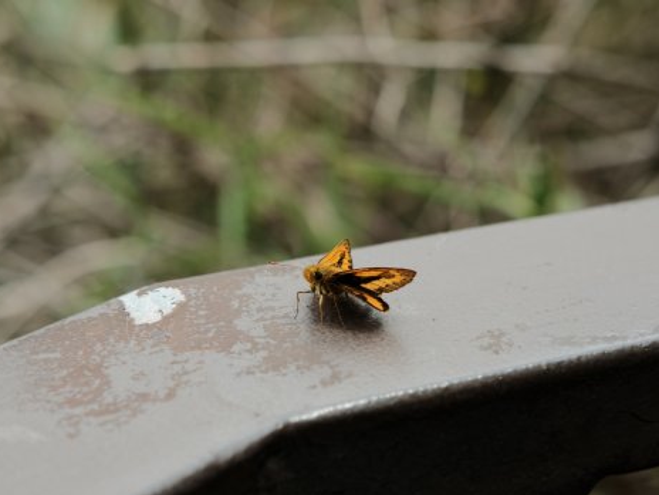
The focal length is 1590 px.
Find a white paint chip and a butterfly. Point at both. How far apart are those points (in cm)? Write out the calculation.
White paint chip: pixel (151, 303), depth ≈ 21.5 cm
Butterfly: pixel (351, 280), depth ≈ 22.1 cm
Gap in the image plane ≈ 2.7 cm
Depth gap = 22.1 − 21.5 = 0.6 cm
Straight-line distance = √(gap in the image plane² + depth gap²) = √(2.7² + 0.6²) = 2.8 cm
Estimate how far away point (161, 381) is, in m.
0.197
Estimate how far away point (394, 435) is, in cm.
18.9
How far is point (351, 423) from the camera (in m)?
0.187
